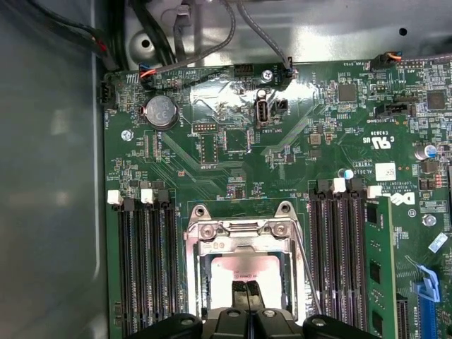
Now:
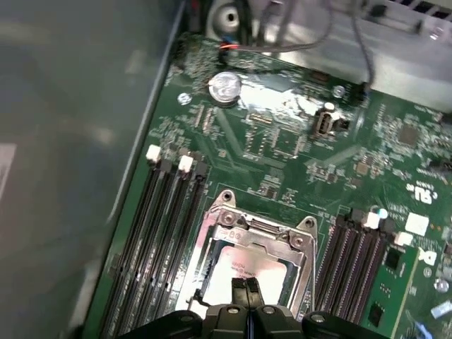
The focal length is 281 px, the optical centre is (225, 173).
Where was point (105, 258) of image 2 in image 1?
[108, 311]
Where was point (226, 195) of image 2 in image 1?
[198, 210]
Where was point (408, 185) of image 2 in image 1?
[364, 138]
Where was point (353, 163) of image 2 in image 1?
[305, 137]
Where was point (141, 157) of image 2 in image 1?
[106, 204]
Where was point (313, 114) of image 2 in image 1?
[251, 105]
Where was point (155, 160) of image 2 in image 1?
[118, 203]
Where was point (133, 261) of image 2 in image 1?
[135, 304]
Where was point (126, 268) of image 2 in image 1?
[129, 313]
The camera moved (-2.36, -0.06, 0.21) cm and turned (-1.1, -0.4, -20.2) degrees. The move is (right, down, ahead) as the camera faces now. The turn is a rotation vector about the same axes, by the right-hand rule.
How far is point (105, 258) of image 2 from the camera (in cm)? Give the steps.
Match in image 1: (108, 311)
Lens distortion: small
Without the rotation = (108, 311) rotated by (1.1, 0.4, 20.2) degrees = (72, 256)
Parallax in x = 72 - 105 = -33 px
Pixels from centre = 72 - 225 = -153 px
Depth = (focal length * move right - pixels from centre * move ahead) / parallax = (281 * (-2.36) - (-153) * 0.21) / (-33) = (-663.16 - (-32.13)) / (-33) = -631.03 / (-33) = 19.1 cm
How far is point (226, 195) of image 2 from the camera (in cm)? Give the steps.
Match in image 1: (198, 210)
Lens distortion: small
Without the rotation = (198, 210) rotated by (1.1, 0.4, 20.2) degrees = (190, 193)
Parallax in x = 190 - 226 = -36 px
Pixels from centre = 190 - 225 = -35 px
Depth = (focal length * move right - pixels from centre * move ahead) / parallax = (281 * (-2.36) - (-35) * 0.21) / (-36) = (-663.16 - (-7.35)) / (-36) = -655.81 / (-36) = 18.2 cm
